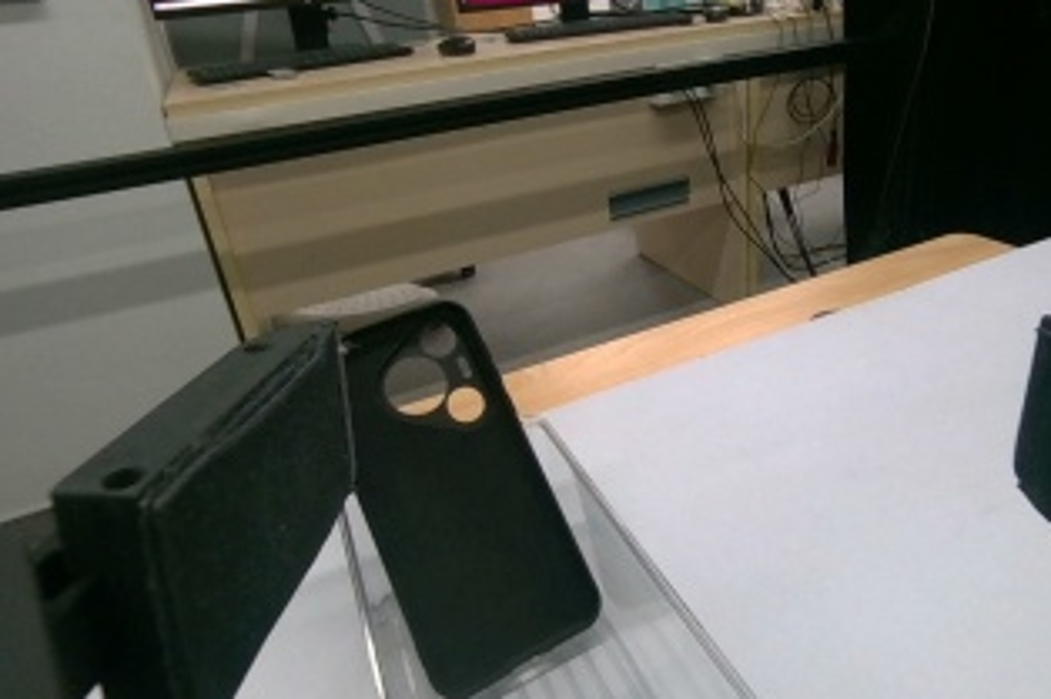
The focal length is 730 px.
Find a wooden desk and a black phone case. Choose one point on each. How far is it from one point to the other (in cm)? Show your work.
Wooden desk: at (563, 185), depth: about 156.4 cm
Black phone case: at (466, 506), depth: about 32.3 cm
Gap in the image plane: about 34.5 cm
Depth gap = 156.4 - 32.3 = 124.1 cm
Distance = sqrt(gap in the image plane^2 + depth gap^2) = sqrt(34.5^2 + 124.1^2) = 128.8 cm
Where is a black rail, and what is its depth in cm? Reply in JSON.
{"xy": [363, 138], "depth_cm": 104.0}
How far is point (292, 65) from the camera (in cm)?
140.5
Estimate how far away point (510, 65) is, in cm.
136.6
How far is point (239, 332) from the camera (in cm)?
136.2
